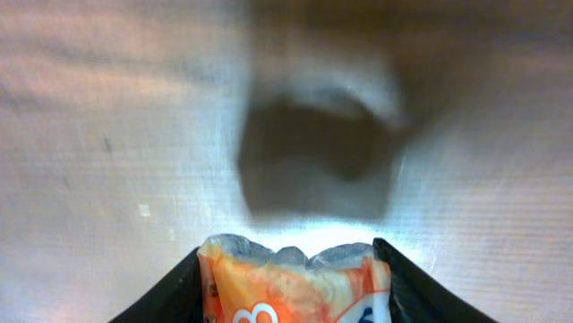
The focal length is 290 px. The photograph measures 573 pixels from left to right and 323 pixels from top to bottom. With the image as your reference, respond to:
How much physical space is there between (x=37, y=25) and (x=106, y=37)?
23mm

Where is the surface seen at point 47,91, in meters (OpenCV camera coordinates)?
(-0.085, -0.025, 0.104)

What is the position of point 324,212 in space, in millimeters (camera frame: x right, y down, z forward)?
(16, 20, 113)

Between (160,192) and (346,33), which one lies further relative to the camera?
(160,192)

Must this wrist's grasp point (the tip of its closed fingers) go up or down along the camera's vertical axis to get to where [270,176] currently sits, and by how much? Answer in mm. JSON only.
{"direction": "up", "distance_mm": 29}

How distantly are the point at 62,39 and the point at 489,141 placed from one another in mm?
135

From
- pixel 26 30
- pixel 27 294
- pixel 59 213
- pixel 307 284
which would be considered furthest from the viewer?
pixel 27 294

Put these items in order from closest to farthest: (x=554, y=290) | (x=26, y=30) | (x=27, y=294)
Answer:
(x=26, y=30) → (x=554, y=290) → (x=27, y=294)

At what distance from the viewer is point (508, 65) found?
0.240 feet

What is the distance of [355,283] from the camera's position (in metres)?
0.07

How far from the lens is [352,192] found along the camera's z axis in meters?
0.10

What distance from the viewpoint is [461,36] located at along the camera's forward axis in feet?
0.23

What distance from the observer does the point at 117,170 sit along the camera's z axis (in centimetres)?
12.1

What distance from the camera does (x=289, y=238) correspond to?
12.6 cm

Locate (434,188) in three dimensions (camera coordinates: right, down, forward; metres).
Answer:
(0.051, 0.010, 0.098)

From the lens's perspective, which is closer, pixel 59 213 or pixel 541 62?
pixel 541 62

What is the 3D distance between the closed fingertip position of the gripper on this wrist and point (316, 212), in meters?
0.03

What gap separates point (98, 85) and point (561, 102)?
0.456ft

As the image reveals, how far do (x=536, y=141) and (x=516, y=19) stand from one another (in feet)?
0.12

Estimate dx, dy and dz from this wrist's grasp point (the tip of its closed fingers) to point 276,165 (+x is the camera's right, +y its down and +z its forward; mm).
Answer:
(-3, -33, 10)

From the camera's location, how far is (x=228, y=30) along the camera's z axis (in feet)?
0.26

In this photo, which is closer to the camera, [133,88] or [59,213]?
[133,88]

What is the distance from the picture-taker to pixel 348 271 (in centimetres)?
7.2

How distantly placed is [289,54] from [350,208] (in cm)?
6.1

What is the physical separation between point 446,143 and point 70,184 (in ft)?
0.51

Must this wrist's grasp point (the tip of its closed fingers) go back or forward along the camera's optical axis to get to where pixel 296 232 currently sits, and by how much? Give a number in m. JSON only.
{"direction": "forward", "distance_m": 0.028}

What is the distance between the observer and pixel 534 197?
0.307ft
